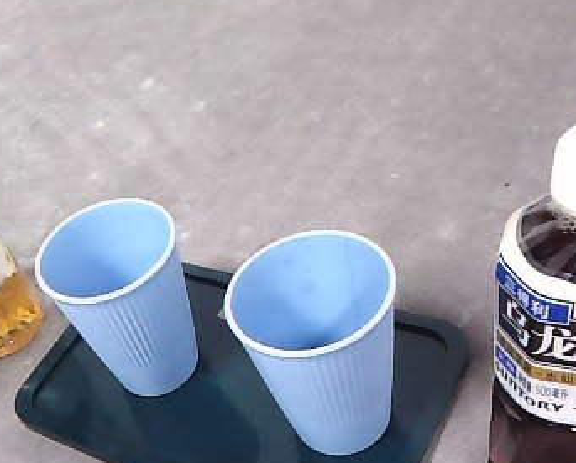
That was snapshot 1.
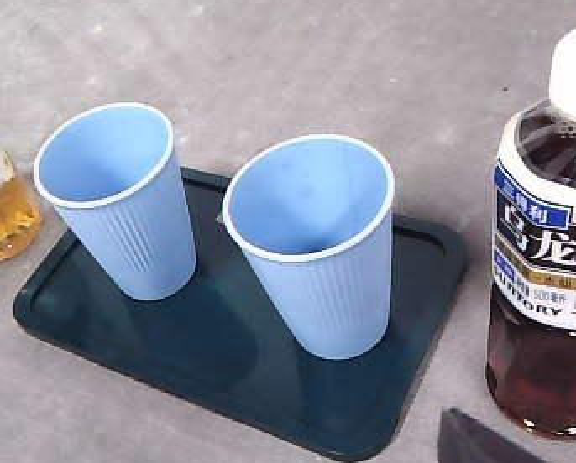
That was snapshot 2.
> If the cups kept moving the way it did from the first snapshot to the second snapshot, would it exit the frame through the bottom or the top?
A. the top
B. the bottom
A.
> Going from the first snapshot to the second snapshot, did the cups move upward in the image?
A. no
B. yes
B.
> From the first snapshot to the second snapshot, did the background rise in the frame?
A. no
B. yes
B.
